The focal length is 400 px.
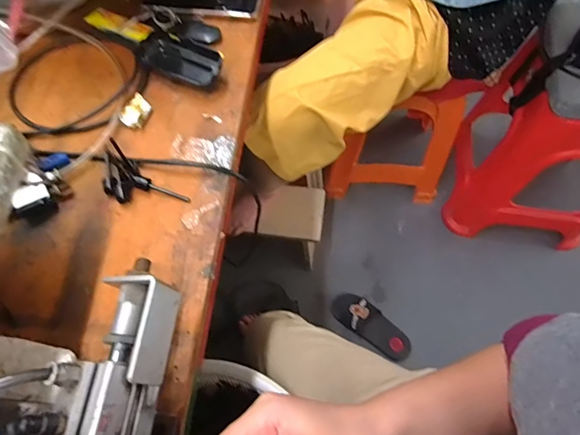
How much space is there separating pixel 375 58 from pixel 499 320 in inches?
36.55

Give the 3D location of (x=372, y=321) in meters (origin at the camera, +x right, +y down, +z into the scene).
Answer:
(0.222, 0.280, 1.059)

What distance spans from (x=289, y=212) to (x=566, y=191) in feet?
2.696

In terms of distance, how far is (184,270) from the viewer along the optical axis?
39.8 cm

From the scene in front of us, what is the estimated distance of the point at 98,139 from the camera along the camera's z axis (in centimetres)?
46.4

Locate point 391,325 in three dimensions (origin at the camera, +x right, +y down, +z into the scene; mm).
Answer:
(271, 290, 1057)

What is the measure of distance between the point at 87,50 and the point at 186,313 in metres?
0.385

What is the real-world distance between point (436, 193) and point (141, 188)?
1004 millimetres

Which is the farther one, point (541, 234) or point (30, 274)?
point (541, 234)

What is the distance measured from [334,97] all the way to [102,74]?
32.5cm

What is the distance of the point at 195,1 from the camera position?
730 millimetres

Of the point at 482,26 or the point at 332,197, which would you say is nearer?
the point at 482,26

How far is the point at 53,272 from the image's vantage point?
396 mm

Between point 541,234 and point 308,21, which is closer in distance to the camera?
point 308,21

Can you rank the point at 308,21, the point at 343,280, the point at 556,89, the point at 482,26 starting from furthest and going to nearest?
the point at 343,280
the point at 308,21
the point at 556,89
the point at 482,26

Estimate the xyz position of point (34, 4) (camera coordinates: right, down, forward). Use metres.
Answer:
(-0.337, -0.281, 0.524)

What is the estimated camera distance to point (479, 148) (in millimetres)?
1345

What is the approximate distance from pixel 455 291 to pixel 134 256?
105.8 cm

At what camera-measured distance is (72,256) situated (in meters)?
0.406

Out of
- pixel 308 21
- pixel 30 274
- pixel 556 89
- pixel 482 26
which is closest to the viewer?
pixel 30 274

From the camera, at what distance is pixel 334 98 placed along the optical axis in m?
0.608

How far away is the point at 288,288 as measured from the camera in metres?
1.098

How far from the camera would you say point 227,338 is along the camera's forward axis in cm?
105.8
